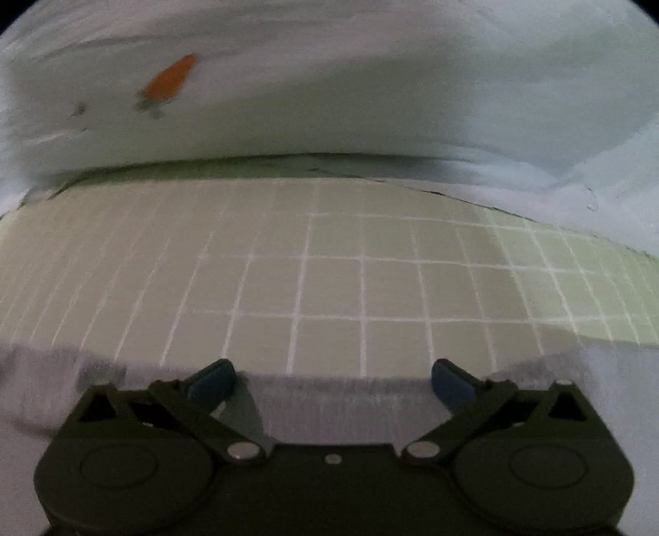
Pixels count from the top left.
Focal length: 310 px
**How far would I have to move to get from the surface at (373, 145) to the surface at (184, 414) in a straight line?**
9.7 inches

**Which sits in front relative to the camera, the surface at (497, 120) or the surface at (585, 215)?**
the surface at (497, 120)

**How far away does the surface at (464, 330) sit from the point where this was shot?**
7.0 inches

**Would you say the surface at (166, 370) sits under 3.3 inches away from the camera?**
no

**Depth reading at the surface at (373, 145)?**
9.7 inches

